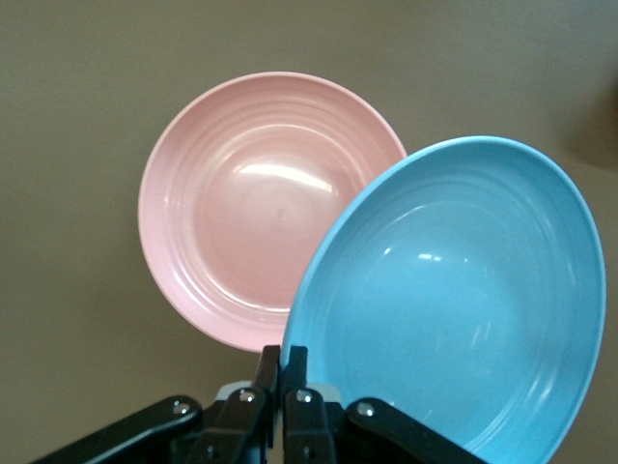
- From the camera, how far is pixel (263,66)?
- Approximately 30.2 cm
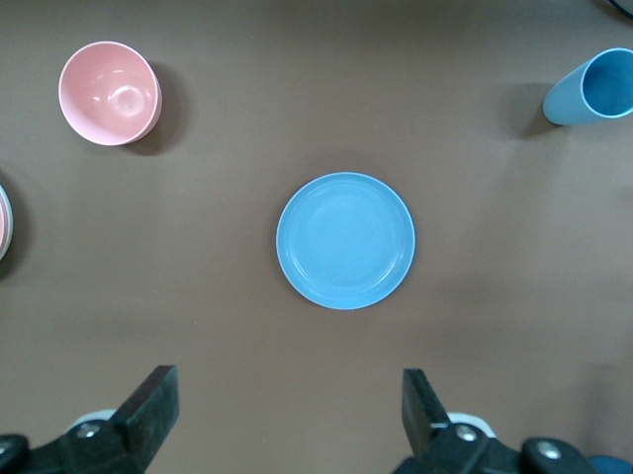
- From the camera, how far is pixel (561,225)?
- Approximately 55.8 cm
